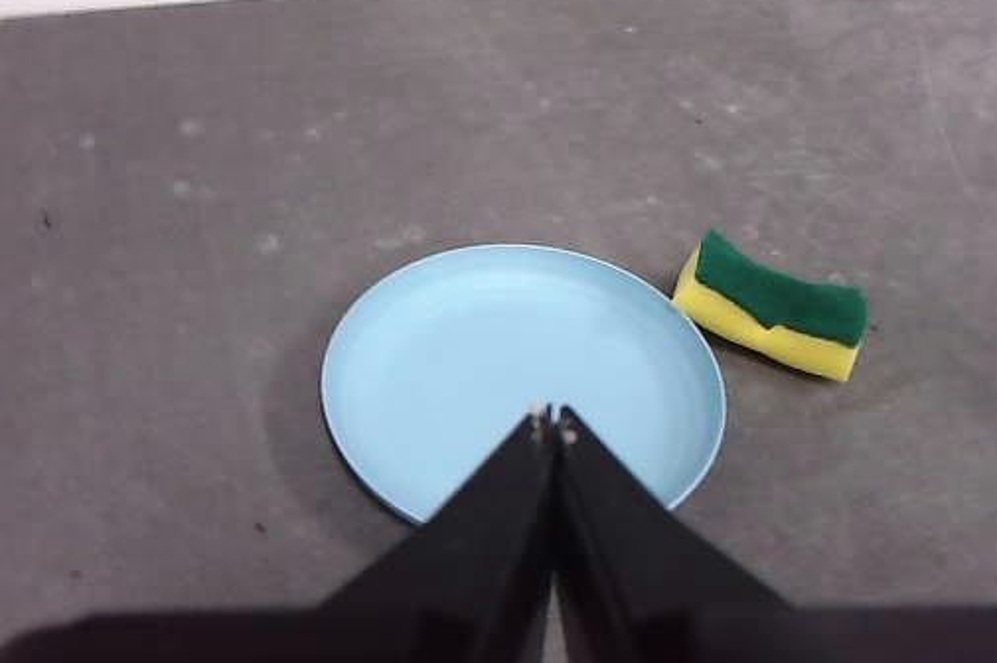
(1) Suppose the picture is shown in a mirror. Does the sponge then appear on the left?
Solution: yes
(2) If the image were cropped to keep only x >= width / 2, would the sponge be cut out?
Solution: no
